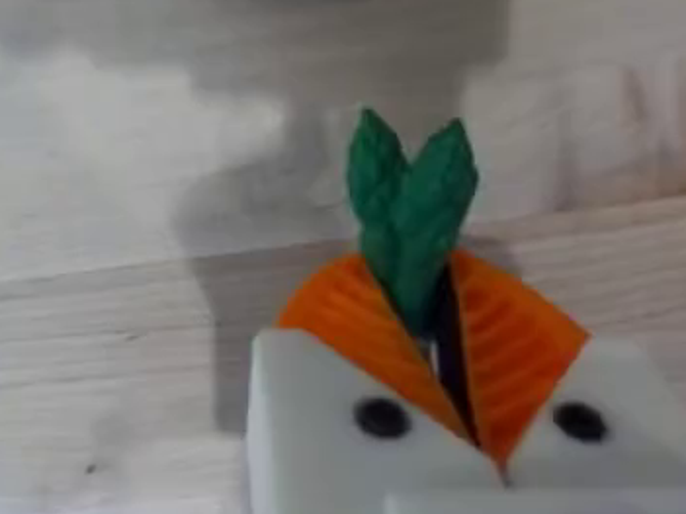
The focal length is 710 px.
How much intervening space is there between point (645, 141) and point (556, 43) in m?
0.046

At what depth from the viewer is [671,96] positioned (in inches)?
10.03

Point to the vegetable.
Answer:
(411, 208)

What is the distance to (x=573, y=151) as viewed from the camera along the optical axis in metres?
0.255

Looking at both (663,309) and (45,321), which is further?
(663,309)

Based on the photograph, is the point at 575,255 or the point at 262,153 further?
the point at 575,255

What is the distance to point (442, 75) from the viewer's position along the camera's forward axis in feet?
0.796

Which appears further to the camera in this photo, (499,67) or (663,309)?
(663,309)

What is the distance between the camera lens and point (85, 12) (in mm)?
221

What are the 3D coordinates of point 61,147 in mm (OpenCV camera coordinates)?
(-96, -37, 231)

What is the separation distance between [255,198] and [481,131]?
0.080 m

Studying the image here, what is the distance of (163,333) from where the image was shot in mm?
251

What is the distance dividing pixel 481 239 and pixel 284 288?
0.071 metres

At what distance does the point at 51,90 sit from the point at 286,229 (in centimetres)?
9.3

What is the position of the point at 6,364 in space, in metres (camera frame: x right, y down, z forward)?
(-0.122, 0.040, 0.246)

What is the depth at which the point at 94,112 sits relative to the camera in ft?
0.753

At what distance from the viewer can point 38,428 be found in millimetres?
253

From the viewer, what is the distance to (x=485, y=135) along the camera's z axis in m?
0.249
